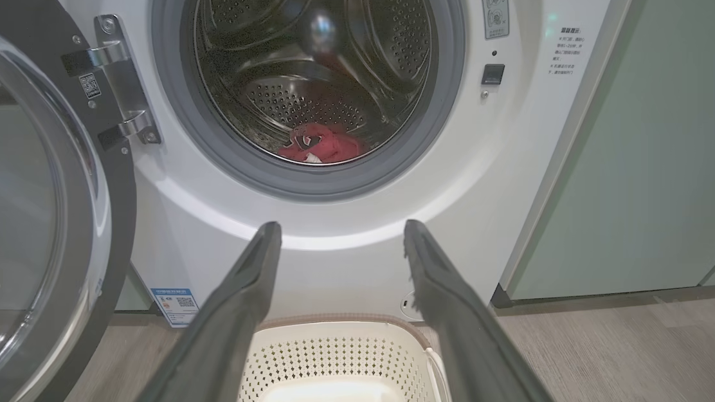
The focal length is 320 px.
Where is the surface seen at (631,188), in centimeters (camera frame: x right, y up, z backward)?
(39.0, 1.7, -44.6)

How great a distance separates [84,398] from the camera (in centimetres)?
53.7

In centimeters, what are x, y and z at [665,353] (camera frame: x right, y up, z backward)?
(59.3, -29.4, -59.4)

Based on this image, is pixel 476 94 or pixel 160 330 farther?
pixel 160 330

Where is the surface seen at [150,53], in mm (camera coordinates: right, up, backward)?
(-215, 153, -315)

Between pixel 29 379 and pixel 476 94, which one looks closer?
pixel 29 379

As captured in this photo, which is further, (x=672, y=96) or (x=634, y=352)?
(x=634, y=352)

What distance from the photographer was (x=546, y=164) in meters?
0.404

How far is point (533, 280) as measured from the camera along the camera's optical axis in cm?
55.9

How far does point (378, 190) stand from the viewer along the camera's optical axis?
0.444 m

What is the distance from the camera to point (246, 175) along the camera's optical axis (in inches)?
16.32

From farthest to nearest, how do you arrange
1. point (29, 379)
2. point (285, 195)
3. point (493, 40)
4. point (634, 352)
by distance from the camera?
1. point (634, 352)
2. point (285, 195)
3. point (493, 40)
4. point (29, 379)

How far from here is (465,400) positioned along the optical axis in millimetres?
60

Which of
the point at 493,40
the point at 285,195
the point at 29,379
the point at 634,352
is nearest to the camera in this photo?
the point at 29,379

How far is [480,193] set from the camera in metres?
0.426

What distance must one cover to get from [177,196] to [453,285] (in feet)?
1.410

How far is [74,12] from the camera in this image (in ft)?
0.906

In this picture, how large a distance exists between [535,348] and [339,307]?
1.255 feet

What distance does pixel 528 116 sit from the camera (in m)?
0.361

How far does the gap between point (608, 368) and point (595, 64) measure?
0.545m

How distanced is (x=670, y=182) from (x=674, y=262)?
22.1 centimetres

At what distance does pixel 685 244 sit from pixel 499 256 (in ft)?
1.140

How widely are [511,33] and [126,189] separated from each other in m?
0.444
